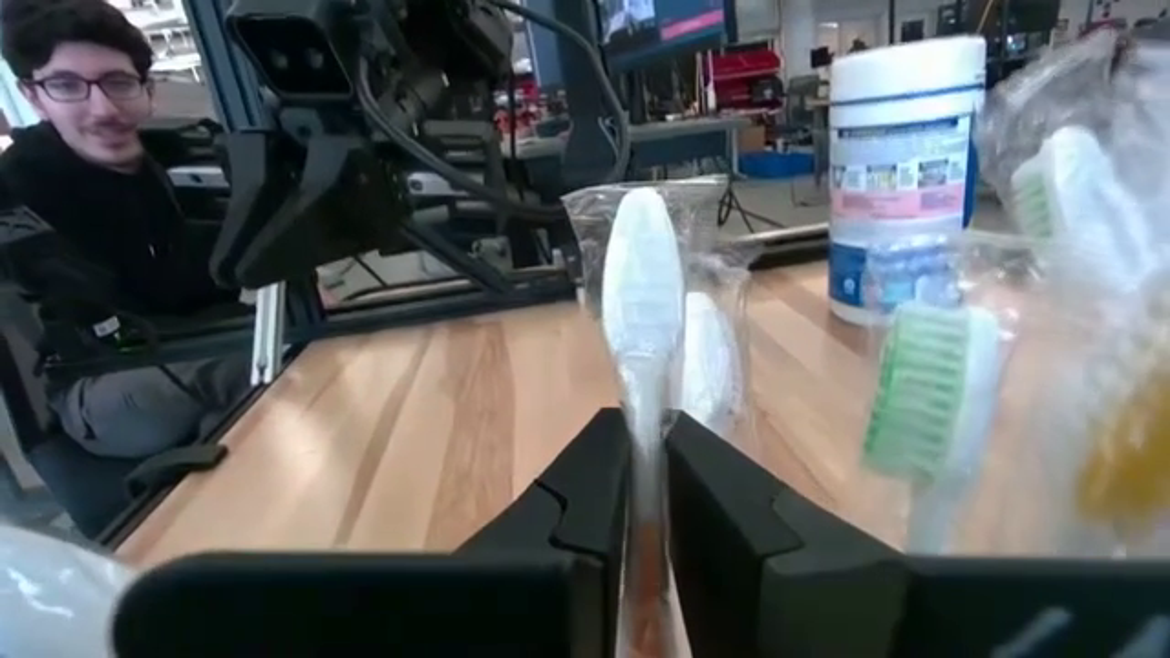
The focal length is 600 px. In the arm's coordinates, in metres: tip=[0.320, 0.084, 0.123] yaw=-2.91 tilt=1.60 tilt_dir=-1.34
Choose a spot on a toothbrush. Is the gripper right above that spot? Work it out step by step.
Toothbrush: at (644, 289)
Spot straight below the gripper: (641, 432)
Offset right in the picture ~ 0.005 m
Offset up in the picture ~ 0.008 m
Picture right, in the arm's axes = (cos(yaw), sin(yaw)) = (cos(-2.91), sin(-2.91)) = (-0.973, -0.230)
Picture up, in the arm's axes = (-sin(yaw), cos(yaw)) = (0.230, -0.973)
Move = offset right * picture right + offset up * picture up = 0.005 * (-0.973, -0.230) + 0.008 * (0.230, -0.973) = (-0.003, -0.009) m
New position = tip + move = (0.320, 0.084) + (-0.003, -0.009) = (0.317, 0.075) m
Length of the move = sqrt((-0.003)**2 + (-0.009)**2) = 0.009 m
Lined up (within 0.02 m)? 0.009 < 0.02, so yes
